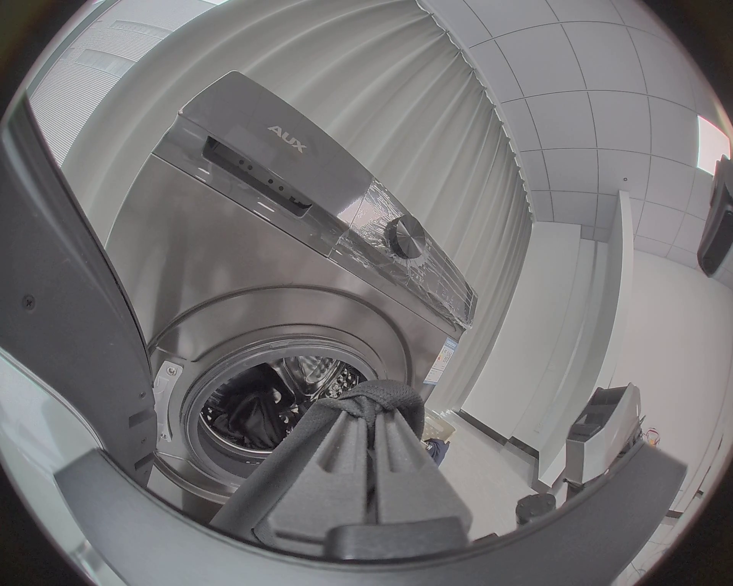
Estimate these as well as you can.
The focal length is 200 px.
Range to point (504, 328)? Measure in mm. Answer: 2090
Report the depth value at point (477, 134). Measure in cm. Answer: 111.5
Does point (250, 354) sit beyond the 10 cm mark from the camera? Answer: yes
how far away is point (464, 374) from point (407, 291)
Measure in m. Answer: 2.008
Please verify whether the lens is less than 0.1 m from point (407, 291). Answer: no
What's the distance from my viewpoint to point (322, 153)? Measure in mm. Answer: 180
